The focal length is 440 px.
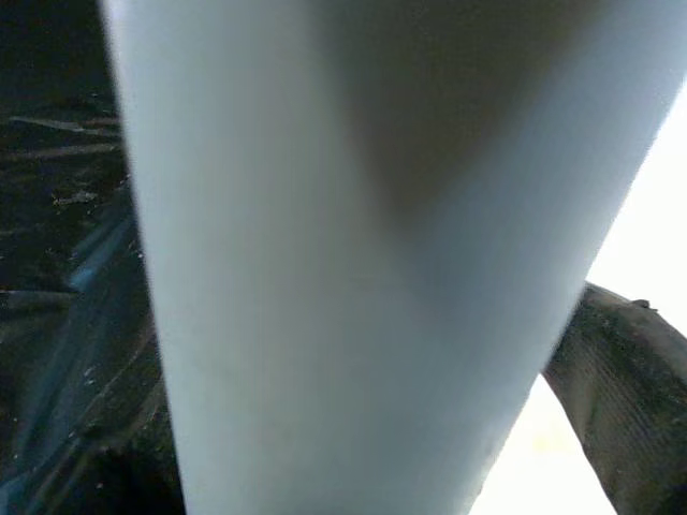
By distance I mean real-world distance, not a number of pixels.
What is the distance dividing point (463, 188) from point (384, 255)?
11mm

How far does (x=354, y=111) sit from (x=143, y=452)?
54mm

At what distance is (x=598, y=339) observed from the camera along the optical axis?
6.8 centimetres

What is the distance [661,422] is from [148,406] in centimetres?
7.1

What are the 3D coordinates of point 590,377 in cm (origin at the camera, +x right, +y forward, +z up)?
(3.9, 7.0, -1.9)

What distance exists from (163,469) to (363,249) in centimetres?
4.6

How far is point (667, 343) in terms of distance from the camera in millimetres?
62

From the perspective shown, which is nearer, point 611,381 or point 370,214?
point 370,214

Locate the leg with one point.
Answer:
(354,269)

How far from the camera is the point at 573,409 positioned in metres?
0.076

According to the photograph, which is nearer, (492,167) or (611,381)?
(492,167)

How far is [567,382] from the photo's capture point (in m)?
0.077

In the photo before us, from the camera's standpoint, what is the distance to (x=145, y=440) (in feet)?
0.197

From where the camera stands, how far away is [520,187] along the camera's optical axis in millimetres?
45

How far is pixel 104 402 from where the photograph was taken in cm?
6.4

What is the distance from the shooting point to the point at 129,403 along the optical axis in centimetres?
6.3

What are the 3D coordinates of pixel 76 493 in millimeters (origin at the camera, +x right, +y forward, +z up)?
(-34, 55, -30)
